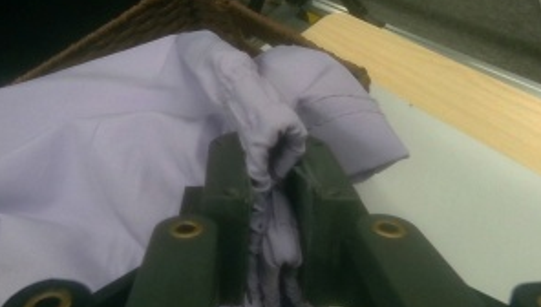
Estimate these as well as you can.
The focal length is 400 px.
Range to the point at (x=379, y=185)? The depth at the point at (x=379, y=185) is 0.383 m.
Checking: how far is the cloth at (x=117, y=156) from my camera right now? The camera is separated from the cloth at (x=117, y=156) by 0.141 m.
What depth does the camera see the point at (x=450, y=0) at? The point at (x=450, y=0) appears at a camera distance of 1.515 m.
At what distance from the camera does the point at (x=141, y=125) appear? The point at (x=141, y=125) appears at a camera distance of 0.153 m.
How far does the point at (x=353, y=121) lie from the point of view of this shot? The z-distance from the camera to the point at (x=353, y=121) is 0.124 m.
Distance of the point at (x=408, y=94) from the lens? Relative to the camera, the point at (x=408, y=94) sits at a depth of 0.464 m.
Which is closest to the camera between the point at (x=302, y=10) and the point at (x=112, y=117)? In the depth comparison of the point at (x=302, y=10) and the point at (x=112, y=117), the closer one is the point at (x=112, y=117).
